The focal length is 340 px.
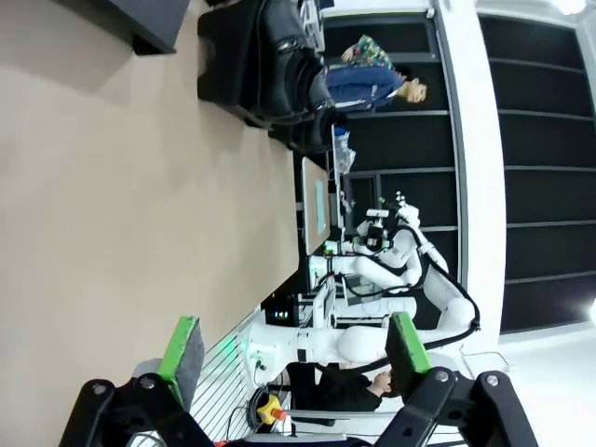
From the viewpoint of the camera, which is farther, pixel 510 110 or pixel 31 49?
pixel 510 110

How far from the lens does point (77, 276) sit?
0.842ft

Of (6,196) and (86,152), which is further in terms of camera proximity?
(86,152)

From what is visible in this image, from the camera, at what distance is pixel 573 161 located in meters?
3.859

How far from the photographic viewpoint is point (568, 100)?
3.765m

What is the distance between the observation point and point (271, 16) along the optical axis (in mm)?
475

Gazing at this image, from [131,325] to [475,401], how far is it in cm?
34.0

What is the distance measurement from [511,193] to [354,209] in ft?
7.859

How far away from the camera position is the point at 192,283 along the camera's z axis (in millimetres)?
467

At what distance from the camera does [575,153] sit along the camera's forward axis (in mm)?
3834

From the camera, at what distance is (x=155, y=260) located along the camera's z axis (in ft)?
1.251

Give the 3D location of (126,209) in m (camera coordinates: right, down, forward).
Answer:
(-0.184, -0.021, 0.331)

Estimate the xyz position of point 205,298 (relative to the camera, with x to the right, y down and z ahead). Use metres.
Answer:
(-0.143, 0.108, 0.505)

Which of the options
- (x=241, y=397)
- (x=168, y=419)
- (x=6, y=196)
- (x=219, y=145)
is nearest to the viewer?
(x=168, y=419)

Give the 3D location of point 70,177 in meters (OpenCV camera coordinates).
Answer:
(-0.202, -0.045, 0.250)

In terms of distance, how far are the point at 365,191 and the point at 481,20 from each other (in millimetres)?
3425

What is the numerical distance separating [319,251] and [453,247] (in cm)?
306.3

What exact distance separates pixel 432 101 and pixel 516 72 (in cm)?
147.8

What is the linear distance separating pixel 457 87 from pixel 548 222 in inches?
95.14

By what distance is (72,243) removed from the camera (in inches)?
9.93

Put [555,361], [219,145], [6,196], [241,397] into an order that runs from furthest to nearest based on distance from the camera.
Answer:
[555,361] → [241,397] → [219,145] → [6,196]

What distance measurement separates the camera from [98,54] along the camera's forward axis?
0.268m

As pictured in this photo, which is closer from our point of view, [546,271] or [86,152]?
[86,152]
